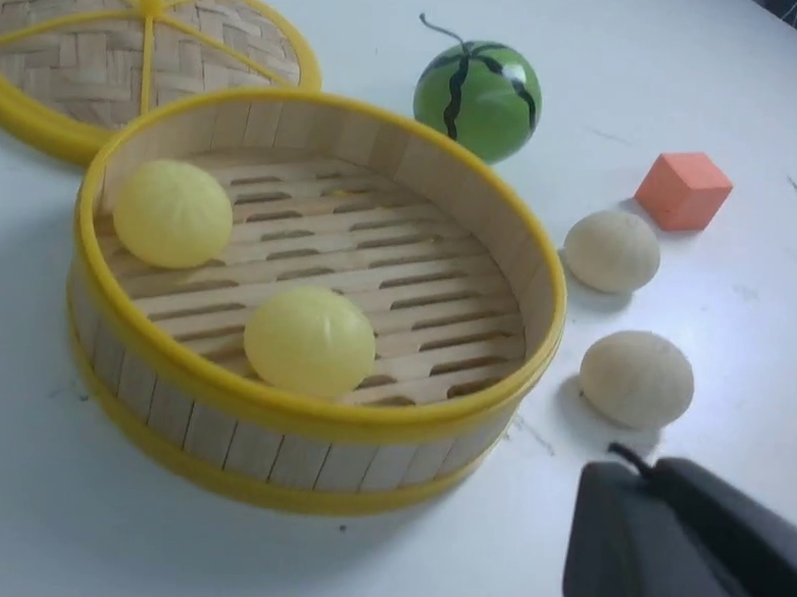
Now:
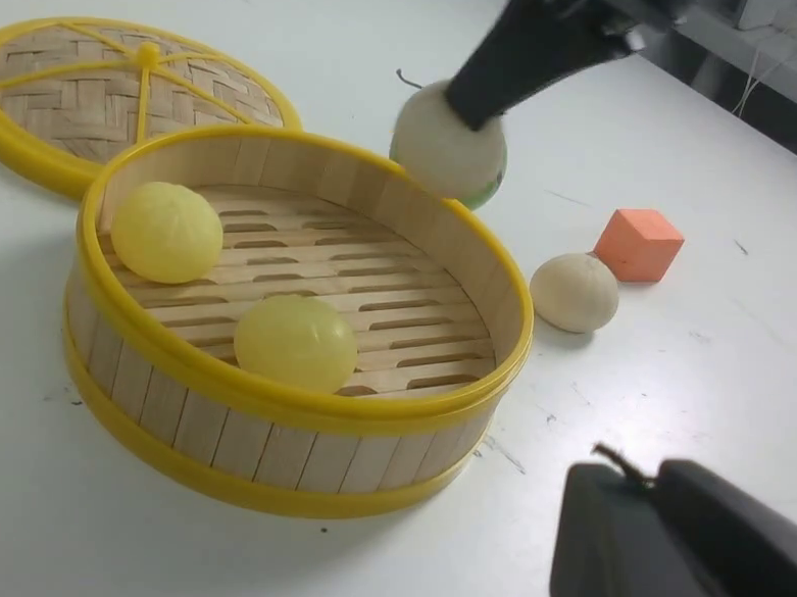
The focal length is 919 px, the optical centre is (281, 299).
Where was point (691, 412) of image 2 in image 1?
[734, 378]
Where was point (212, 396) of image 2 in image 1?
[219, 406]
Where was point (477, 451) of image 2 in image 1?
[504, 434]
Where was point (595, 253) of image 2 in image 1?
[636, 201]
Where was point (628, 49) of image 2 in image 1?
moved
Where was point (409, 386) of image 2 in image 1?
[432, 372]
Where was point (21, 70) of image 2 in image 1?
[17, 24]
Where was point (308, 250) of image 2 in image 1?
[326, 220]
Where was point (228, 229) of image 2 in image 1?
[239, 201]
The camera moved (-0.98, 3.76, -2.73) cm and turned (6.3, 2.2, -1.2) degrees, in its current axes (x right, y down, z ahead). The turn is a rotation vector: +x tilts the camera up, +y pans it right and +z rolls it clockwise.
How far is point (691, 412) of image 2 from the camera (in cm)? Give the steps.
Match in image 1: (734, 378)
Lens distortion: small
Without the rotation = (734, 378) rotated by (-6.3, -2.2, 1.2) degrees = (695, 488)
Shift in y = 488 - 412 = 76 px
Pixels from centre = 488 - 299 = 189 px
Depth = (focal length * move down - pixels from centre * move ahead) / shift = (919 * 3.76 - 189 * (-2.73)) / 76 = (3455.44 - (-515.97)) / 76 = 3971.41 / 76 = 52.3 cm
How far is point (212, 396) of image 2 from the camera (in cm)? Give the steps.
Match in image 1: (219, 406)
Lens distortion: small
Without the rotation = (219, 406) rotated by (-6.3, -2.2, 1.2) degrees = (179, 509)
Shift in y = 509 - 396 = 113 px
Pixels from centre = 509 - 299 = 210 px
Depth = (focal length * move down - pixels from centre * move ahead) / shift = (919 * 3.76 - 210 * (-2.73)) / 113 = (3455.44 - (-573.3)) / 113 = 4028.74 / 113 = 35.7 cm
